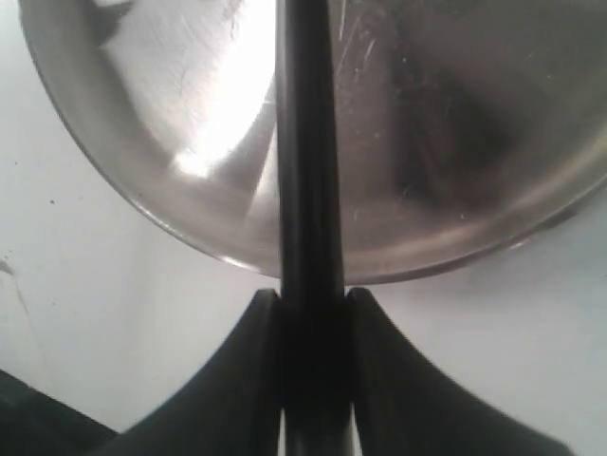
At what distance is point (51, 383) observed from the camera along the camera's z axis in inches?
10.84

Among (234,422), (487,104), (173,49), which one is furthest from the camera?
(173,49)

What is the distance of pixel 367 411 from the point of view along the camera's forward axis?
0.240 ft

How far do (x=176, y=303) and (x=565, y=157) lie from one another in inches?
6.95

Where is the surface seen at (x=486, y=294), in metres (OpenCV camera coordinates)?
(0.059, 0.029, 0.179)

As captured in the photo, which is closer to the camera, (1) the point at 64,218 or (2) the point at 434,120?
(2) the point at 434,120

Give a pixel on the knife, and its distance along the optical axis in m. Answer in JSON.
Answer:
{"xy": [304, 171], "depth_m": 0.108}

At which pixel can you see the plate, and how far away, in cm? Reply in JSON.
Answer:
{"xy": [456, 142], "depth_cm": 16.5}

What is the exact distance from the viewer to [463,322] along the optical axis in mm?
184

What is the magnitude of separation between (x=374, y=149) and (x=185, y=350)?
0.139 m

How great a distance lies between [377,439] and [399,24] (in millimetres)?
136

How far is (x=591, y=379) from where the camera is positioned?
0.564 ft

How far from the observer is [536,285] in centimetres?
17.2

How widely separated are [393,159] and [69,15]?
147mm

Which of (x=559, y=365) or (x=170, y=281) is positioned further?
(x=170, y=281)

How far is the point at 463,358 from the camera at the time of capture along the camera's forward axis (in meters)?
0.187

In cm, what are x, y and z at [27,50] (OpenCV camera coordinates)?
(-14.7, -8.0, 23.0)

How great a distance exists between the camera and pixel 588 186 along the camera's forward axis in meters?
0.158

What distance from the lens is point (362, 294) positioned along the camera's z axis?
0.110 meters
